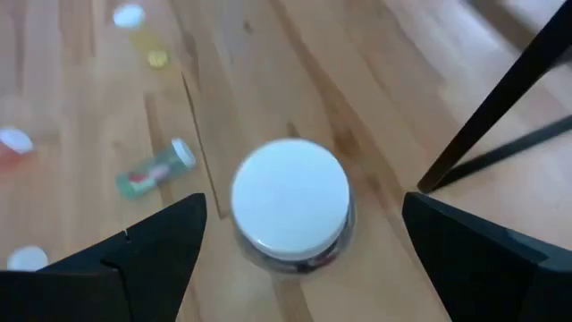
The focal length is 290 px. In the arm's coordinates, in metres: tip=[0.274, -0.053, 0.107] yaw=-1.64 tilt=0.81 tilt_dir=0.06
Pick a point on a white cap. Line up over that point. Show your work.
White cap: at (290, 197)
Where the gripper would land: (314, 218)
Offset right in the picture ≈ -0.010 m
Offset up in the picture ≈ 0.009 m
Picture right, in the arm's axes = (cos(yaw), sin(yaw)) = (cos(-1.64), sin(-1.64)) = (-0.069, -0.998)
Picture up, in the arm's axes = (-sin(yaw), cos(yaw)) = (0.998, -0.069)
Move = offset right × picture right + offset up × picture up = -0.010 × (-0.069, -0.998) + 0.009 × (0.998, -0.069) = (0.010, 0.009) m
Goal = tip + move = (0.274, -0.053) + (0.010, 0.009) = (0.284, -0.044) m
Length of the move = √(0.010² + 0.009²) = 0.013 m
Lined up before moving (within 0.02 m)? 0.013 < 0.02, so yes
